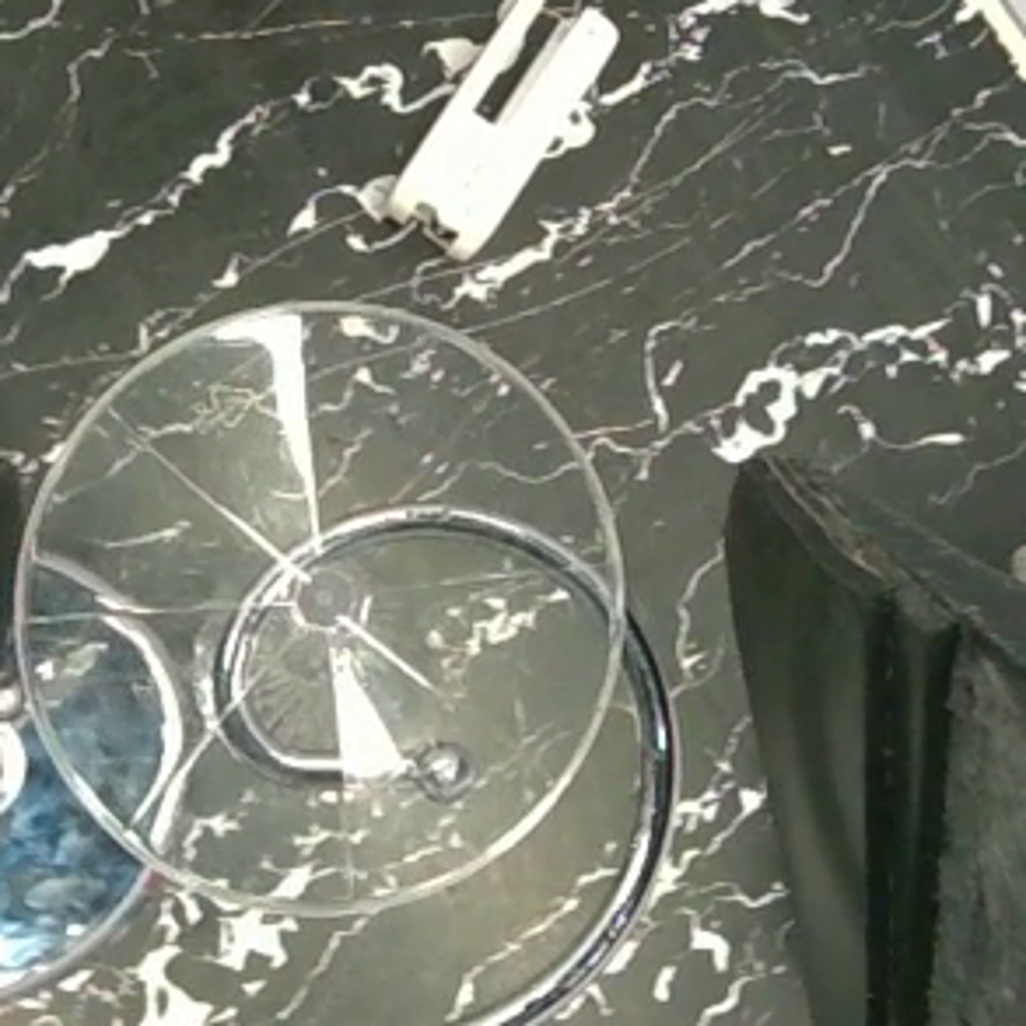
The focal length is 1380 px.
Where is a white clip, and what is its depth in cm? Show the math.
Location: (481, 159)
Edge pixels: (460, 89), (553, 145)
Size in the image = sqrt((553 - 460)**2 + (145 - 89)**2) = 109 px
Actual size ~ 3.8 cm
Depth = focal length * actual size / size in the image = 1380 * 3.8 / 109 = 48.1 cm
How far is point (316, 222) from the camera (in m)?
0.490
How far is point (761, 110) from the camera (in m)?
0.530
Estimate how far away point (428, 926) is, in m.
0.452
